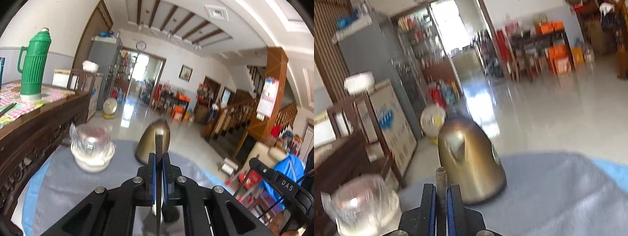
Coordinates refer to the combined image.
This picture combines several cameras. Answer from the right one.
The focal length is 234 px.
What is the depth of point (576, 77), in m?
3.02
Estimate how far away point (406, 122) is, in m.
2.70
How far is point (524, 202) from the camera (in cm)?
48.6
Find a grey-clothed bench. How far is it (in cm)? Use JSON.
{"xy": [586, 233], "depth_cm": 33.0}
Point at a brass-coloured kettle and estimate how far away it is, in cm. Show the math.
Pixel: (469, 161)
Edge pixels: (449, 115), (488, 200)
Span in pixels = sqrt((488 - 449)^2 + (200 - 115)^2) = 94 px
Real span ≈ 22.0 cm
Depth = focal length * real span / span in pixels = 234 * 22.0 / 94 = 54.8 cm
